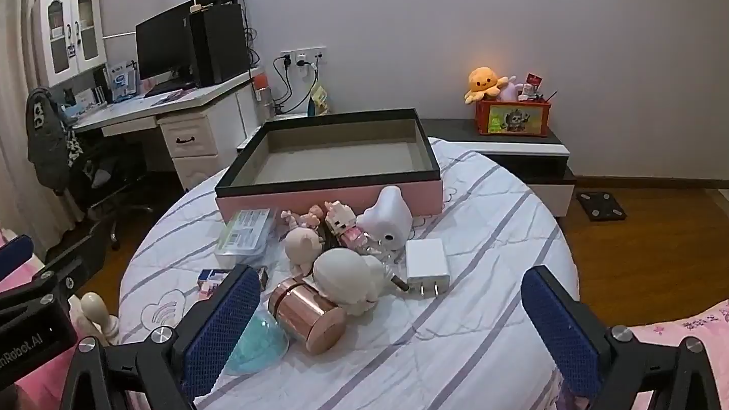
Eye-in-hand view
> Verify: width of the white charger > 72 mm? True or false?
False.
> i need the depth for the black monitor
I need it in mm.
1266
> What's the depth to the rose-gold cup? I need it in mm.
215
